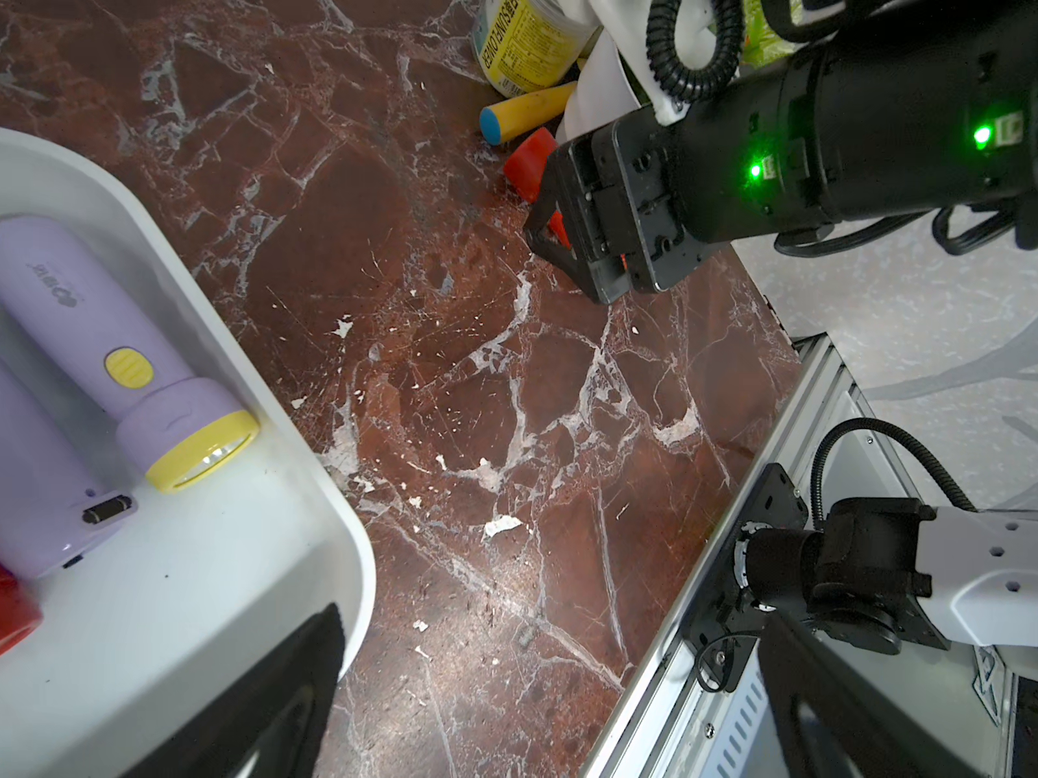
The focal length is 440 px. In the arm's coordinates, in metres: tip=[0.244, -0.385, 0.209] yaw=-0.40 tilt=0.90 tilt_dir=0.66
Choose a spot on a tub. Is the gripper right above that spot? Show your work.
Tub: pixel (362, 574)
Going straight down, the gripper lands at: (376, 565)
Gap right in the picture ≈ -0.018 m
Gap up in the picture ≈ 0.002 m
Picture right, in the arm's axes = (cos(yaw), sin(yaw)) = (cos(-0.40), sin(-0.40)) = (0.921, -0.389)
Picture up, in the arm's axes = (-sin(yaw), cos(yaw)) = (0.389, 0.921)
Move = gap right × picture right + gap up × picture up = -0.018 × (0.921, -0.389) + 0.002 × (0.389, 0.921) = (-0.016, 0.009) m
Target = tip + move = (0.244, -0.385) + (-0.016, 0.009) = (0.228, -0.376) m
Length of the move = √((-0.016)² + 0.009²) = 0.018 m
Lined up (within 0.02 m)? 0.018 < 0.02, so yes
